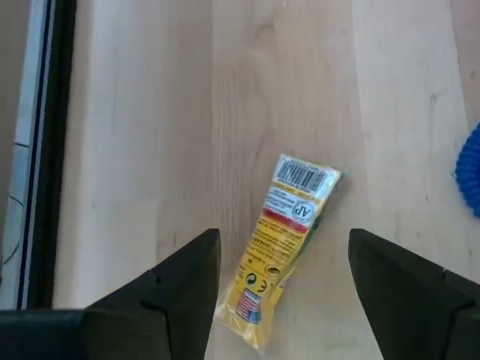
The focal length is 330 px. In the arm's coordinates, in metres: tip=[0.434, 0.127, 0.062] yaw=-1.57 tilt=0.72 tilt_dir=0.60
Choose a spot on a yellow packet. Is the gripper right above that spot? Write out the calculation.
Yellow packet: at (279, 245)
Where the gripper would land: (330, 245)
Gap right in the picture ≈ -0.018 m
Gap up in the picture ≈ -0.001 m
Picture right, in the arm's axes = (cos(yaw), sin(yaw)) = (cos(-1.57), sin(-1.57)) = (0.001, -1.000)
Picture up, in the arm's axes = (-sin(yaw), cos(yaw)) = (1.000, 0.001)
Move = gap right * picture right + gap up * picture up = -0.018 * (0.001, -1.000) + (-0.001) * (1.000, 0.001) = (-0.001, 0.018) m
New position = tip + move = (0.434, 0.127) + (-0.001, 0.018) = (0.433, 0.145) m
Length of the move = sqrt((-0.001)^2 + 0.018^2) = 0.018 m
Lined up (within 0.02 m)? 0.018 < 0.02, so yes
